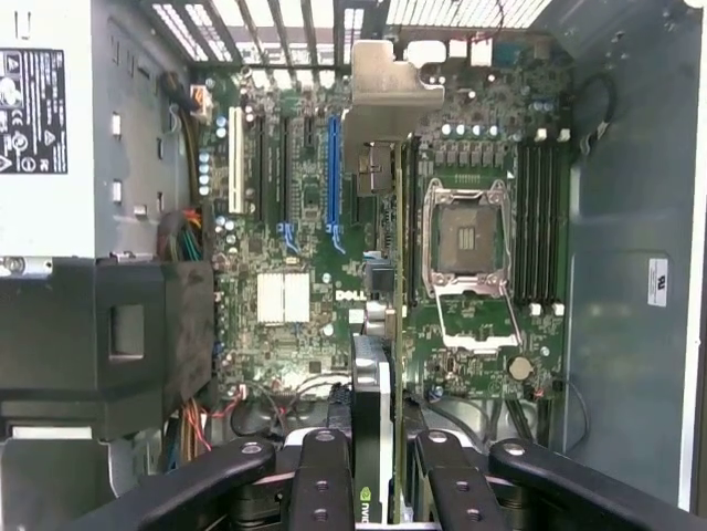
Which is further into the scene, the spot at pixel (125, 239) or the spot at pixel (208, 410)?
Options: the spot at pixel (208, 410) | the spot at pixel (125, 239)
the spot at pixel (208, 410)
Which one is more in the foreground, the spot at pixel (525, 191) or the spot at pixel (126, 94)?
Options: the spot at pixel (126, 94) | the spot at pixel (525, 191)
the spot at pixel (126, 94)
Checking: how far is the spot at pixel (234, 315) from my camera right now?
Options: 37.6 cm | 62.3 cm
37.6 cm
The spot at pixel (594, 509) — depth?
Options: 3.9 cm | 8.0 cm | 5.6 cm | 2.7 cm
8.0 cm
